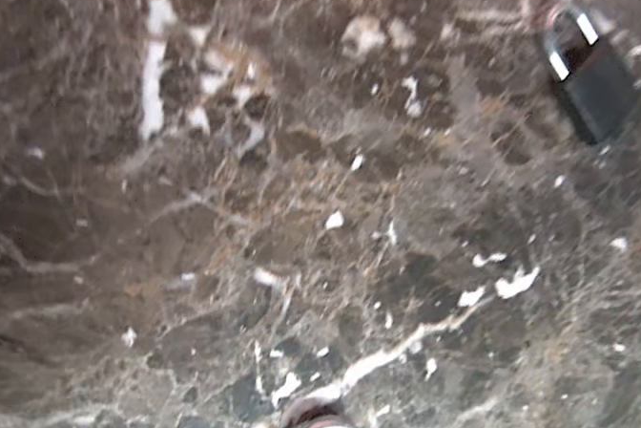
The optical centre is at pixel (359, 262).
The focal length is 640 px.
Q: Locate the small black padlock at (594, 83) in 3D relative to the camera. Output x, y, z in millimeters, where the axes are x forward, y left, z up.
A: (250, -98, 60)
